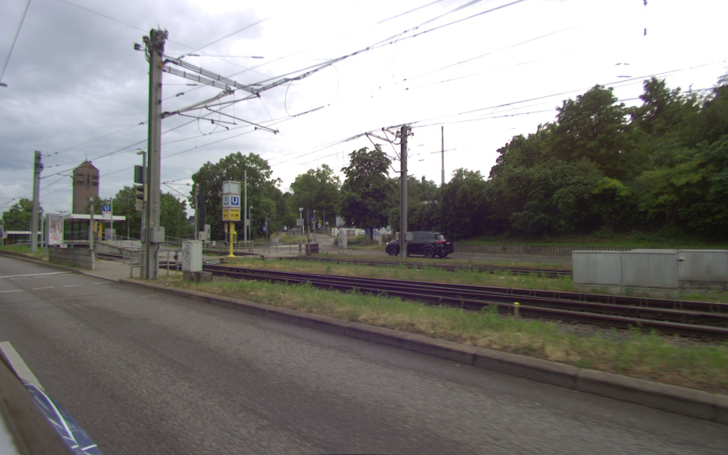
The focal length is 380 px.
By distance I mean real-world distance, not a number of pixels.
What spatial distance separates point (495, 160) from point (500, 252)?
3201 centimetres

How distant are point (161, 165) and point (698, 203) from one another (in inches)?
1071

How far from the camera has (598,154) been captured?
30854mm

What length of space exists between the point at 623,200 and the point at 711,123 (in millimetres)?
15058

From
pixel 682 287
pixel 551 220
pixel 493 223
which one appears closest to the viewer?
pixel 682 287

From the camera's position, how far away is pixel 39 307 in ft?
25.8

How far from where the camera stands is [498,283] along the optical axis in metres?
11.3

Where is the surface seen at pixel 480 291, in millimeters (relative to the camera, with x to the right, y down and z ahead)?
(3048, 1592, 9432)

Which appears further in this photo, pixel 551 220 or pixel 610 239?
pixel 551 220

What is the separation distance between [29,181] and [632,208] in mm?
41829

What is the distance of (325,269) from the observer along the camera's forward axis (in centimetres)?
1592

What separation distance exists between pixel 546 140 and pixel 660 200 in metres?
12.6

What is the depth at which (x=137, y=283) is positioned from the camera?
11040 millimetres

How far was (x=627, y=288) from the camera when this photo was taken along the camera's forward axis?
9.60 metres

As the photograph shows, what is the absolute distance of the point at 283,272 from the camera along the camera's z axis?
14608mm

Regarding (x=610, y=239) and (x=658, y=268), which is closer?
(x=658, y=268)

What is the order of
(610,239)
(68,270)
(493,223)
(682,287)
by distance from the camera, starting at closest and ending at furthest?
(682,287) → (68,270) → (610,239) → (493,223)

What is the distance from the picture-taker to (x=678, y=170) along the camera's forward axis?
2180 centimetres

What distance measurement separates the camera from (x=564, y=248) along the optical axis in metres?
25.0

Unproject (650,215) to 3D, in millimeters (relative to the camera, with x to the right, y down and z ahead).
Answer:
(18609, -658, 24147)

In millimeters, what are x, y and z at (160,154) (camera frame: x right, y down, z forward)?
(-6533, -2319, 12507)

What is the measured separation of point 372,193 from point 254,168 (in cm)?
2743

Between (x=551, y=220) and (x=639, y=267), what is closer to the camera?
(x=639, y=267)
